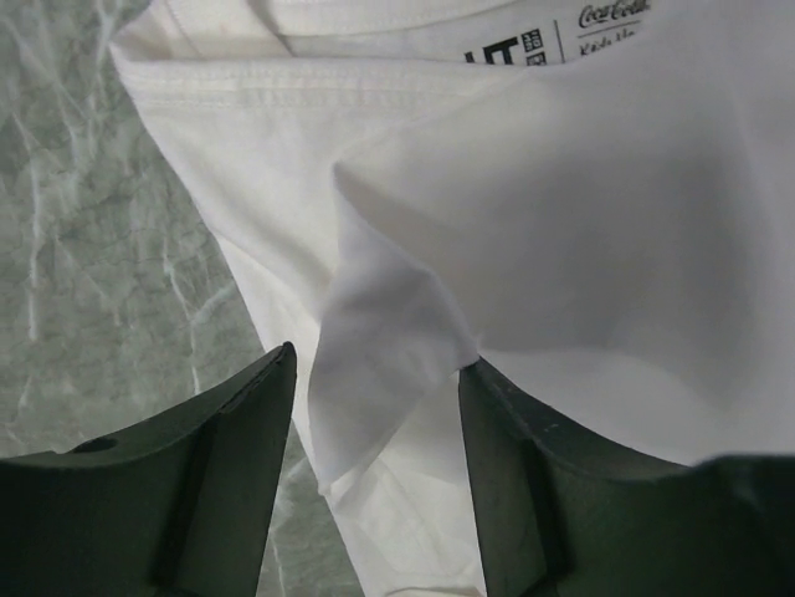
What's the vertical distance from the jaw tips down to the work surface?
around 2.7 cm

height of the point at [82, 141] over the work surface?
around 0.0 cm

